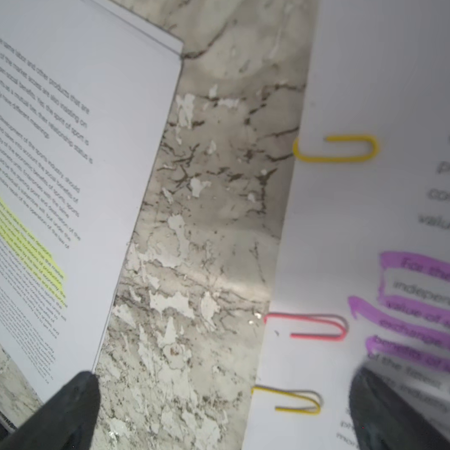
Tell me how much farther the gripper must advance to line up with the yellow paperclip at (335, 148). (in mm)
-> 18 mm
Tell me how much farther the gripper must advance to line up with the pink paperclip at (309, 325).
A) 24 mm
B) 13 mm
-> B
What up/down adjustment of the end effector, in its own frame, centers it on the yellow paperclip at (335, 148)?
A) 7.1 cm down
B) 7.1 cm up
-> B
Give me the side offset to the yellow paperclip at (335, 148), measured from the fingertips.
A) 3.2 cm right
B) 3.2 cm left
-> A
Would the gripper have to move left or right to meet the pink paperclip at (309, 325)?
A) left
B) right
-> B
